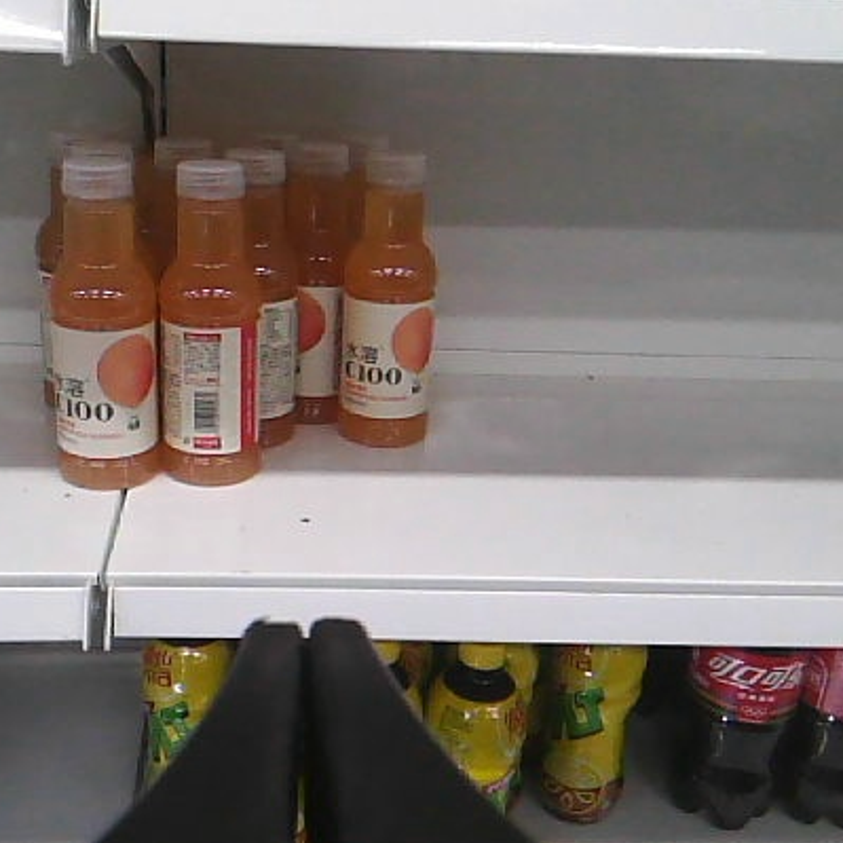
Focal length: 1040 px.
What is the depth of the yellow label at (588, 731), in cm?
75.4
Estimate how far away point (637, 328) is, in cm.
87.5
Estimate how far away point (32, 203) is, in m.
0.817
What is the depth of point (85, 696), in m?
0.935
